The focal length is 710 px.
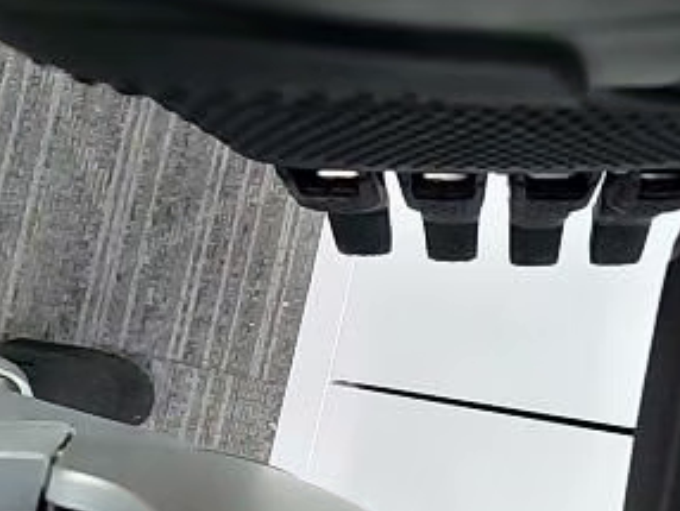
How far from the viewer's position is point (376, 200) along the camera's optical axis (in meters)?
0.15

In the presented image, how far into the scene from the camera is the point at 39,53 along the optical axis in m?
0.07

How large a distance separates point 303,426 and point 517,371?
27.7cm

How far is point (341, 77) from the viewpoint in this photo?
64mm

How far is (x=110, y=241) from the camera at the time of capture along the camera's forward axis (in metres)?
0.61

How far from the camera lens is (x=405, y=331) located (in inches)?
19.11

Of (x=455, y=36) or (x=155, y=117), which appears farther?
(x=155, y=117)

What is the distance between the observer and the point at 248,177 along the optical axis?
2.143 ft

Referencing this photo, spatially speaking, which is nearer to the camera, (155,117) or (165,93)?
(165,93)

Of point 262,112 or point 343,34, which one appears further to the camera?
point 262,112

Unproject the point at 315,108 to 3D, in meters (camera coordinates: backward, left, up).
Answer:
(-0.082, 0.002, 0.015)

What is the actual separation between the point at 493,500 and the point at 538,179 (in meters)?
0.27

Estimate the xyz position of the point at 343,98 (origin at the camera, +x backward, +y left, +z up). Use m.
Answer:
(-0.077, -0.001, 0.015)

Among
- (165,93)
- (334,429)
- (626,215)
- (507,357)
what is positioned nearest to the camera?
(165,93)

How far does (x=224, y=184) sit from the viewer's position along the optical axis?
25.44 inches

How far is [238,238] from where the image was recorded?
64.8 centimetres

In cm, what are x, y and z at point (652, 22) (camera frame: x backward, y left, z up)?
(-4.9, -2.2, 1.6)

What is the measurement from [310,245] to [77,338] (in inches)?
7.78

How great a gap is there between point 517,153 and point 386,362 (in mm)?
415

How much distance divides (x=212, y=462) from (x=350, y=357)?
45.8cm

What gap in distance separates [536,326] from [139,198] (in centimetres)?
36.9

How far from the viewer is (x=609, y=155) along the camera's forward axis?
0.282ft

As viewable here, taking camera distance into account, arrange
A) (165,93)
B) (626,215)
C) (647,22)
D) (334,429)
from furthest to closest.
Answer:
(334,429) → (626,215) → (165,93) → (647,22)
